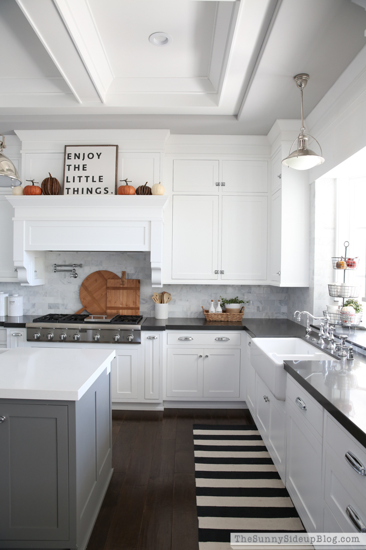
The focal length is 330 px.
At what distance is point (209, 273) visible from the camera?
11.9 ft

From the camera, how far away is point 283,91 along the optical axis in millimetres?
2633

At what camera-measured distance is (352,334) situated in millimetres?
2582

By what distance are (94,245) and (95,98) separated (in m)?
1.37

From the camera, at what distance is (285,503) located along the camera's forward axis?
6.68 feet

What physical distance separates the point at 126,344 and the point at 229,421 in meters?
1.26

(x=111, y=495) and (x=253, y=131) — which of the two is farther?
(x=253, y=131)

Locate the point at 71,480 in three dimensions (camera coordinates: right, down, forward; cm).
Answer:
(-54, 99, 157)

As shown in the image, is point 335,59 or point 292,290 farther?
point 292,290

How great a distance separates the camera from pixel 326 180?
307 centimetres

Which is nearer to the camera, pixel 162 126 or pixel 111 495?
pixel 111 495

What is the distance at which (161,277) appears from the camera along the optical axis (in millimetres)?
3529

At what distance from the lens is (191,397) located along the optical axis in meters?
3.40

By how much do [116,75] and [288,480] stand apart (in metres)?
3.31

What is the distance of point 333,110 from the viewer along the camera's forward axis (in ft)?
8.59

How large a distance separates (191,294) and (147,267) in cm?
61

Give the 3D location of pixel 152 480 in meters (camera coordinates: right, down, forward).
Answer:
(-0.21, 1.44, 2.28)

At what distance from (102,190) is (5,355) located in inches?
79.3

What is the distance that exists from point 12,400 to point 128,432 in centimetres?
164

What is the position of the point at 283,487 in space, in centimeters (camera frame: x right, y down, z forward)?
(68, 144, 220)

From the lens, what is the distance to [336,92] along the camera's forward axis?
2492mm
